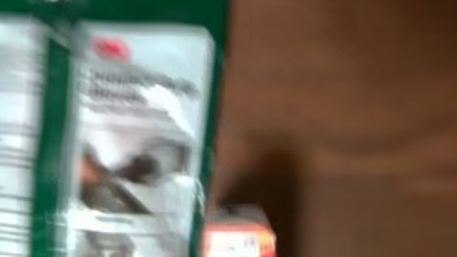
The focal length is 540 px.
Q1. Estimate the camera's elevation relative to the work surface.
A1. approximately 25.8 centimetres

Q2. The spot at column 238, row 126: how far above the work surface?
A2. approximately 0.0 centimetres

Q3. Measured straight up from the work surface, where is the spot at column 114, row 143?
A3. approximately 1.8 centimetres

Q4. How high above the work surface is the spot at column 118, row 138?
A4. approximately 1.8 centimetres

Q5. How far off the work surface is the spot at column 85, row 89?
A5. approximately 1.7 centimetres

